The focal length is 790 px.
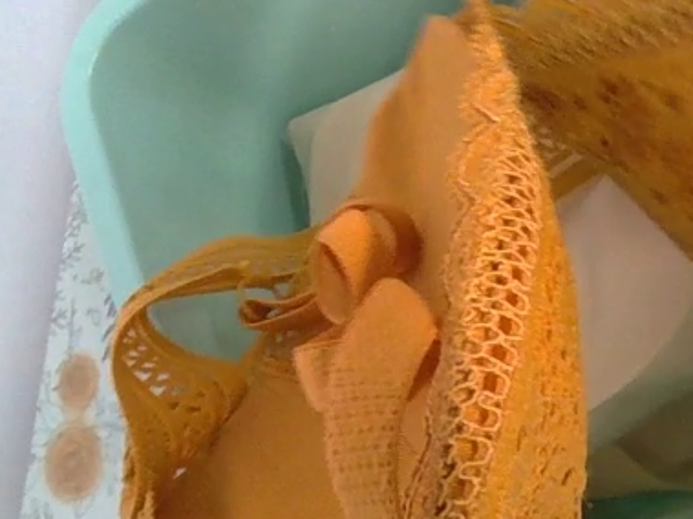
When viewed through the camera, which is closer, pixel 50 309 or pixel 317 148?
pixel 317 148

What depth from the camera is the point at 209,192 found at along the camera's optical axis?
261 mm

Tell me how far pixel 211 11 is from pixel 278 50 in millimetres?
28

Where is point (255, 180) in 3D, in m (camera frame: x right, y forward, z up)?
(-0.031, 0.285, 0.027)

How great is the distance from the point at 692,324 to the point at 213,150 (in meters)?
0.16

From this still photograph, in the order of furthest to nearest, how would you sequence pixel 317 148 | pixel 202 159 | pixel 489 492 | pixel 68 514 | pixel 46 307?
pixel 46 307 > pixel 68 514 > pixel 317 148 > pixel 202 159 > pixel 489 492

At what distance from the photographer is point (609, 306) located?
20.5cm

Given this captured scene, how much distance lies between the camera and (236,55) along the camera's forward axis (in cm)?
26.8

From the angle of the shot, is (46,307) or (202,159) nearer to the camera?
(202,159)

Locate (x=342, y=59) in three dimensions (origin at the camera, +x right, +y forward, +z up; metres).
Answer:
(0.000, 0.283, 0.069)

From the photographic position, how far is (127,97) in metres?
0.25

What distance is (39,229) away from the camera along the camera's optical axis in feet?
1.47

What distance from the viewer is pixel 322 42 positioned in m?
0.28

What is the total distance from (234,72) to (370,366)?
196 mm

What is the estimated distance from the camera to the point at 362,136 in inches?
11.02

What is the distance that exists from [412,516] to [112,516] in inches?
13.85

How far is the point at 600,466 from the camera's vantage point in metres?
0.24

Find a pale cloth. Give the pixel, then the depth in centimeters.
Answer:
[646, 304], 20.4 centimeters
